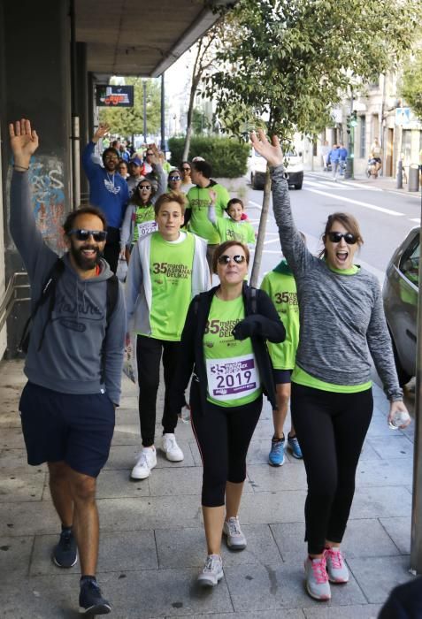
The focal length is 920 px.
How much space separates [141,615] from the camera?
4344 mm

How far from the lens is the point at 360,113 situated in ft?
187

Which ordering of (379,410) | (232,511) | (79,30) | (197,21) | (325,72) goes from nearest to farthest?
(232,511), (379,410), (325,72), (197,21), (79,30)

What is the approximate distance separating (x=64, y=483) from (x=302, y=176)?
36.5 m

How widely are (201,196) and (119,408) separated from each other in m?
3.99

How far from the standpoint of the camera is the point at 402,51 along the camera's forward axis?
10320 millimetres

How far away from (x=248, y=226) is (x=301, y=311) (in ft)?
19.5

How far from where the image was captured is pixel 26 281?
9.30 metres

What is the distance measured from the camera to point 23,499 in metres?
5.74

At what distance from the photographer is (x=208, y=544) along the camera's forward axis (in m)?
4.68

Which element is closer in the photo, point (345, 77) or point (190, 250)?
point (190, 250)

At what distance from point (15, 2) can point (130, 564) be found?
629 cm

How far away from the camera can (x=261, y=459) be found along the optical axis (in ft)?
21.6

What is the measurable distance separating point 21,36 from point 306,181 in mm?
39849

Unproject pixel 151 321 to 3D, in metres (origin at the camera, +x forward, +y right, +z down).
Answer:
(6.12, -0.39, 0.08)

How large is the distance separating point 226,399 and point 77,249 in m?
1.08

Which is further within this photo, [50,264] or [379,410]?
[379,410]

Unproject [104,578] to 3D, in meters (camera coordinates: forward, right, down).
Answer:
(4.70, -0.54, 1.38)

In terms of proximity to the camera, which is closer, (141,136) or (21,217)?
(21,217)

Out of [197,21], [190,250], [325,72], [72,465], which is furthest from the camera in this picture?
[197,21]

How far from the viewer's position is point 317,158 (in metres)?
67.8

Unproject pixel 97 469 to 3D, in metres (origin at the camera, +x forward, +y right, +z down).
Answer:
(4.36, -0.54, 0.76)

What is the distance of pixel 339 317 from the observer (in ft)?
14.8
